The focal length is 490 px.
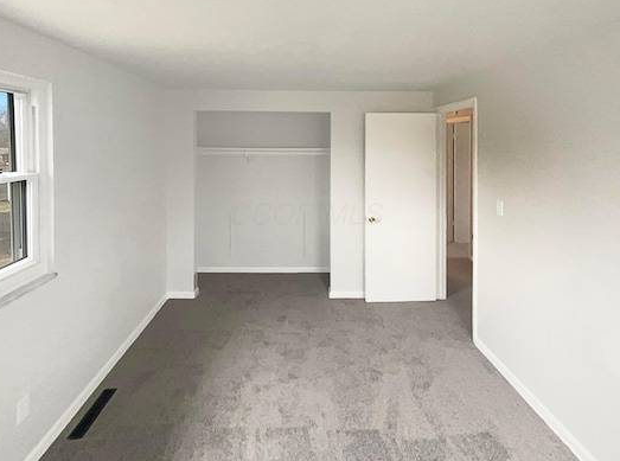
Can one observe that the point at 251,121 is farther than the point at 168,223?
Yes

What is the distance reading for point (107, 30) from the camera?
235 centimetres

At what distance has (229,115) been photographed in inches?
235

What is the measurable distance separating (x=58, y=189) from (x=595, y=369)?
9.47ft

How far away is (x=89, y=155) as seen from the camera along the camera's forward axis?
2993mm

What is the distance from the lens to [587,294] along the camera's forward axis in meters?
2.44

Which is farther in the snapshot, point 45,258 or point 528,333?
point 528,333

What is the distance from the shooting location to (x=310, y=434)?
2666mm

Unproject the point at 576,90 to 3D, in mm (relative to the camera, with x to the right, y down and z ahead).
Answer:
(1351, -710, 2451)

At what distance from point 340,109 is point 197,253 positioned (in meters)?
2.64

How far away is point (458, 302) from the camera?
5.00 metres

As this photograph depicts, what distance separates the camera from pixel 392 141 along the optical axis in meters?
4.79

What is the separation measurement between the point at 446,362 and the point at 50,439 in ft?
8.40

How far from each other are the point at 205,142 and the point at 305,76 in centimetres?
247

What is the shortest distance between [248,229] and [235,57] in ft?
10.9

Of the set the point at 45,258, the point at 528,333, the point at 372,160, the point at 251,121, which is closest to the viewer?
the point at 45,258

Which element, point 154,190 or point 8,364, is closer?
point 8,364

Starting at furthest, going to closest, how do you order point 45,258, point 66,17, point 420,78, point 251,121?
point 251,121, point 420,78, point 45,258, point 66,17

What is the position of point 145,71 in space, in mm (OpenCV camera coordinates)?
(-1258, -1214, 3668)

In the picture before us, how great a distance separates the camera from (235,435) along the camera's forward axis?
2642 mm

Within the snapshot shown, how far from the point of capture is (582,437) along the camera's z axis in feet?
8.13

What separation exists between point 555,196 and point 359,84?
2.21 metres

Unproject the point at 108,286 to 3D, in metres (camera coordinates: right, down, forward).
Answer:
(-1.39, 0.38, 3.37)
